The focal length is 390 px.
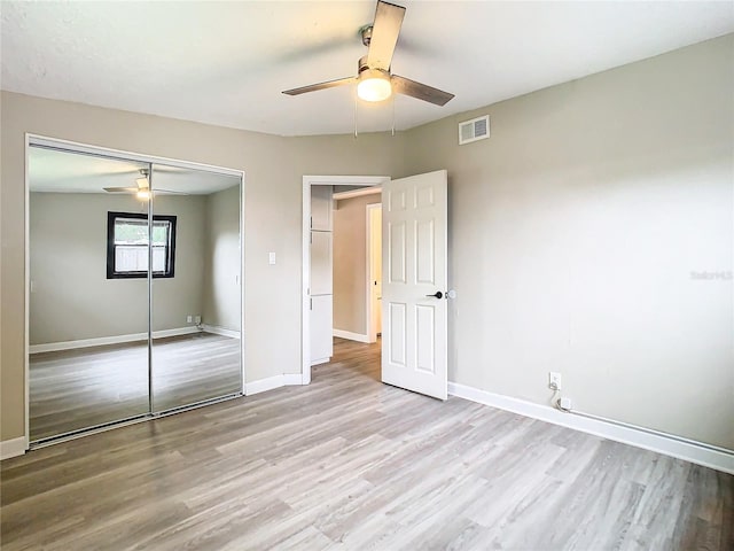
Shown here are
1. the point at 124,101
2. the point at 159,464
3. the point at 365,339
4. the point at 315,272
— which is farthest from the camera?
the point at 365,339

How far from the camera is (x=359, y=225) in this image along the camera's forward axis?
6273mm

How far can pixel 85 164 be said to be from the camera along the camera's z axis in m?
2.96

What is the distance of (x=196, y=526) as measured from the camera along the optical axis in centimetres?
185

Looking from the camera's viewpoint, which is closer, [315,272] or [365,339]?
[315,272]

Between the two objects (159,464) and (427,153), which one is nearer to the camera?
(159,464)

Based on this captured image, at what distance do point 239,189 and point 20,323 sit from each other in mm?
1937

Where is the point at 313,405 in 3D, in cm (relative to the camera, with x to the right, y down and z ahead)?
(-47, 114, 341)

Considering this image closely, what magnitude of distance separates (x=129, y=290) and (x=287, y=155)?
192 cm

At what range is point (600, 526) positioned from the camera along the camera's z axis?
6.07ft

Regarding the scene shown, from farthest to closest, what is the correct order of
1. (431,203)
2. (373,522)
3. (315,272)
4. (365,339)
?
(365,339)
(315,272)
(431,203)
(373,522)

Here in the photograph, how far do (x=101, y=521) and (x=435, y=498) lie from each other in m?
1.67

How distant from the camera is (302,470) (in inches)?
92.7

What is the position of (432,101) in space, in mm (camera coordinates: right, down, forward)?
(416, -1095, 2449)

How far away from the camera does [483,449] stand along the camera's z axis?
2.61m

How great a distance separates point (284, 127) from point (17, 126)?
6.38ft

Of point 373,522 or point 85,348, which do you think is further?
point 85,348

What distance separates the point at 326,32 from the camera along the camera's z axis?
2.14 meters

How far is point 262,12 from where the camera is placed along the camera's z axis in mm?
1952

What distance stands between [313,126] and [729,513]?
389cm

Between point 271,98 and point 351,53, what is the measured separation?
2.91ft

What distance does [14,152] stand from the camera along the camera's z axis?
8.50 feet

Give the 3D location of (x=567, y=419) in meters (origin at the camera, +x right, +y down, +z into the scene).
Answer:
(1.52, 1.09, 2.94)
